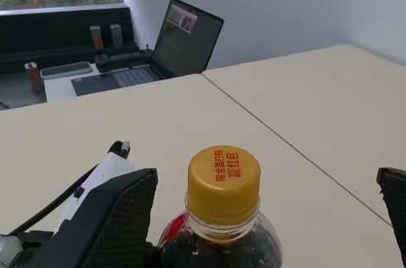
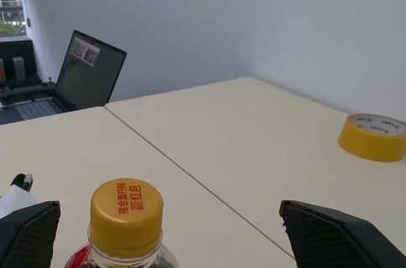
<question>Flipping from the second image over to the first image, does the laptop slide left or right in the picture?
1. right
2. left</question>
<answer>1.</answer>
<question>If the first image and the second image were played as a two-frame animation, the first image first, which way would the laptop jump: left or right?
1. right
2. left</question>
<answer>2.</answer>
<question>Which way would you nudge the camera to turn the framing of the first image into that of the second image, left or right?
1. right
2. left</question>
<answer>1.</answer>
